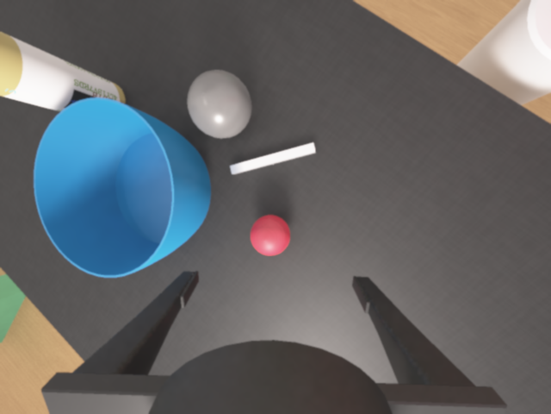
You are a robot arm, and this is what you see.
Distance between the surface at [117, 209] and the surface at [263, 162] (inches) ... 8.7
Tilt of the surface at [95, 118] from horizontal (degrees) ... 85
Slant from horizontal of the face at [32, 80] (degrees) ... 90
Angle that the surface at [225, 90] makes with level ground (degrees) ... 38
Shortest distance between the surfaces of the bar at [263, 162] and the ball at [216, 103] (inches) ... 1.2
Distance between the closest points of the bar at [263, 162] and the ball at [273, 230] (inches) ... 2.2
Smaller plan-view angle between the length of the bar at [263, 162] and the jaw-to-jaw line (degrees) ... 15
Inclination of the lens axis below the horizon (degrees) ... 74
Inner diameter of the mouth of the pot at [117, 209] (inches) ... 6.7
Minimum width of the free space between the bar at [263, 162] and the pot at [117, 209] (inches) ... 1.2
